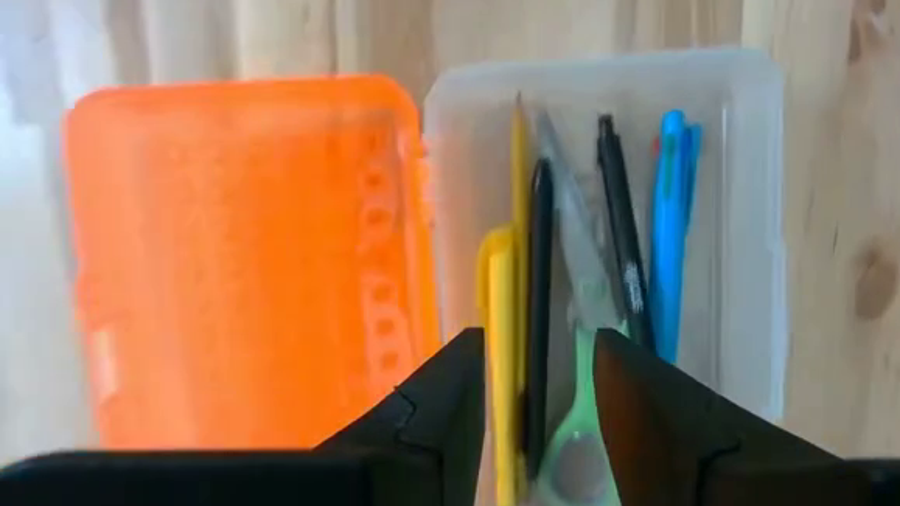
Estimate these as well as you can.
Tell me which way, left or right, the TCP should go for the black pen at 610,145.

Right

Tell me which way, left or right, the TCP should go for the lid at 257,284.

Left

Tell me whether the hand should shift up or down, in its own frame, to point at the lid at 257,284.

Down

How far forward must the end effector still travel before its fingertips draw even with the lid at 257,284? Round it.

12cm

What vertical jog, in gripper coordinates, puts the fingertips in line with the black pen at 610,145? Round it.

3cm up

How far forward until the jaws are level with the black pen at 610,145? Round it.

12cm

